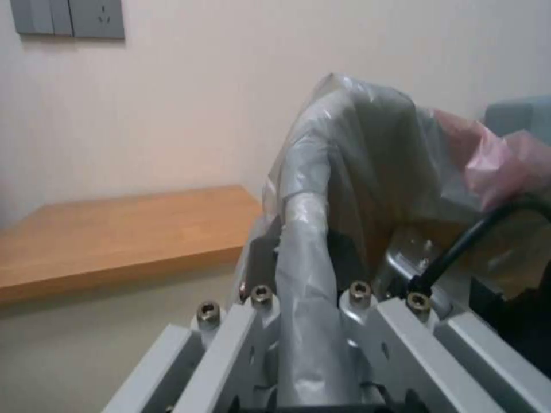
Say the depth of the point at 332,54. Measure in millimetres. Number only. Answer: 715
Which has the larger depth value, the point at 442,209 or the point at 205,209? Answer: point at 205,209
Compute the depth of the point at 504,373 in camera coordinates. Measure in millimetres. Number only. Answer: 69
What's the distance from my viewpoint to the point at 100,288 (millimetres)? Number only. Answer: 318
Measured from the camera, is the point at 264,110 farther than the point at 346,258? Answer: yes
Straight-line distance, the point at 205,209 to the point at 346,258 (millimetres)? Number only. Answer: 414
